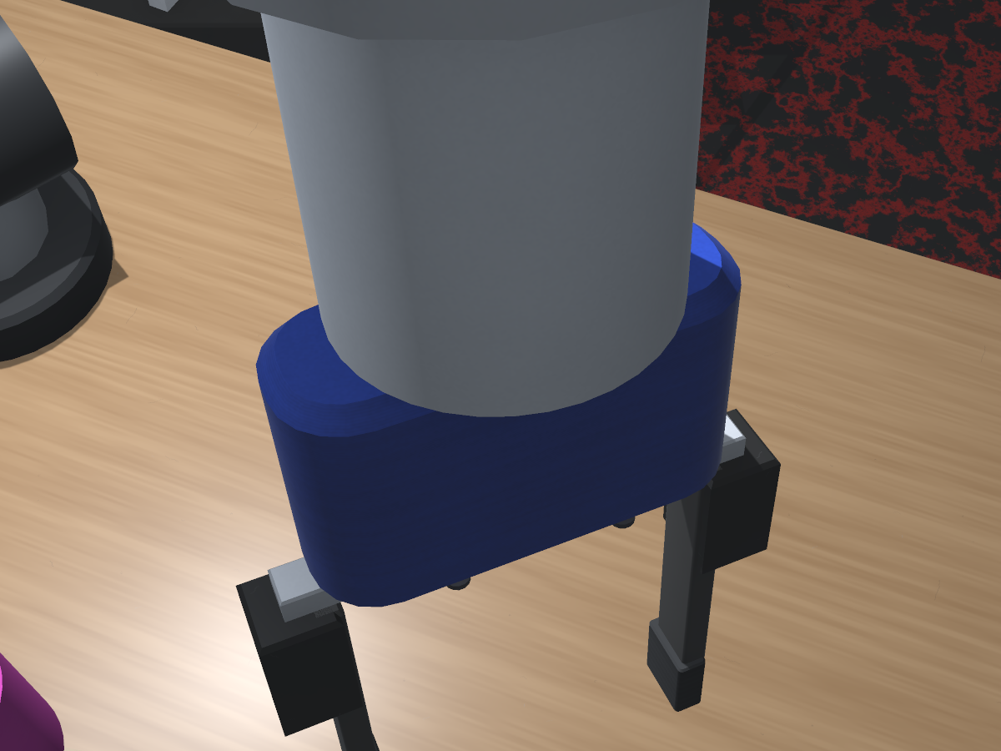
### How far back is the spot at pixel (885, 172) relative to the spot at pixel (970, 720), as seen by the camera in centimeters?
137.0 cm

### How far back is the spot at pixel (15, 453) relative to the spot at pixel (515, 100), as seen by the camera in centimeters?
49.9 cm

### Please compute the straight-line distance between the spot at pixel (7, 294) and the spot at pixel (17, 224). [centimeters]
3.9 cm

